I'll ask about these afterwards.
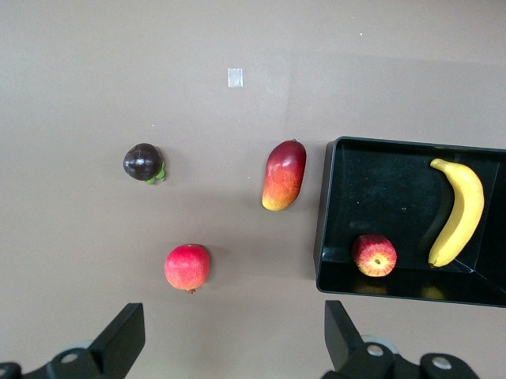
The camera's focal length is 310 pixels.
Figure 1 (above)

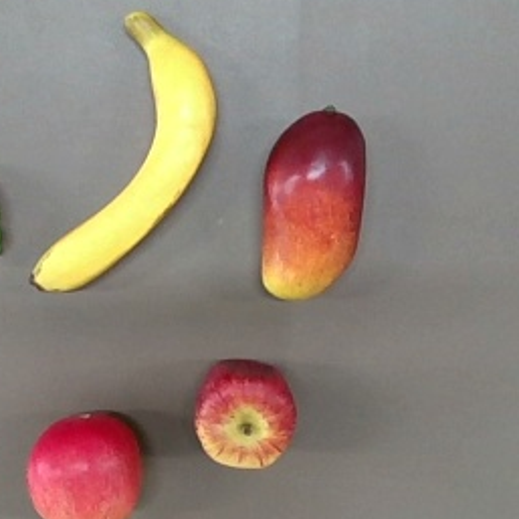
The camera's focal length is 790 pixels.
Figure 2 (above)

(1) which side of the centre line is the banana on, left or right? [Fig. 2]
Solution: Left
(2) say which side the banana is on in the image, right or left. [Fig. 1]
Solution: Right
